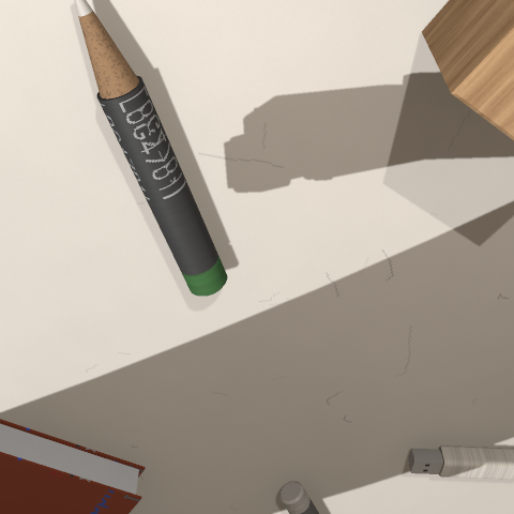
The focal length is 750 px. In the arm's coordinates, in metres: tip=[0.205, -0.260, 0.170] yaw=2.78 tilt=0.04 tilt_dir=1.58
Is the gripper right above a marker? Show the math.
Marker: pixel (151, 159)
Where the gripper would land: (263, 189)
Offset right in the picture ≈ -0.031 m
Offset up in the picture ≈ 0.019 m
Picture right, in the arm's axes = (cos(yaw), sin(yaw)) = (cos(2.78), sin(2.78)) = (-0.935, 0.354)
Picture up, in the arm's axes = (-sin(yaw), cos(yaw)) = (-0.354, -0.935)
Move = offset right * picture right + offset up * picture up = -0.031 * (-0.935, 0.354) + 0.019 * (-0.354, -0.935) = (0.022, -0.029) m
Goal = tip + move = (0.205, -0.260) + (0.022, -0.029) = (0.227, -0.289) m
Distance to move = sqrt(0.022^2 + (-0.029)^2) = 0.036 m
Lined up (within 0.02 m)? 0.036 >= 0.02, so no
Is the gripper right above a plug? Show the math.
Plug: pixel (477, 463)
Where the gripper would land: (263, 189)
Offset right in the picture ≈ 0.083 m
Offset up in the picture ≈ -0.128 m
Picture right, in the arm's axes = (cos(yaw), sin(yaw)) = (cos(2.78), sin(2.78)) = (-0.935, 0.354)
Picture up, in the arm's axes = (-sin(yaw), cos(yaw)) = (-0.354, -0.935)
Move = offset right * picture right + offset up * picture up = 0.083 * (-0.935, 0.354) + (-0.128) * (-0.354, -0.935) = (-0.032, 0.149) m
Goal = tip + move = (0.205, -0.260) + (-0.032, 0.149) = (0.173, -0.111) m
Distance to move = sqrt((-0.032)^2 + 0.149^2) = 0.152 m
Lined up (within 0.02 m)? 0.152 >= 0.02, so no
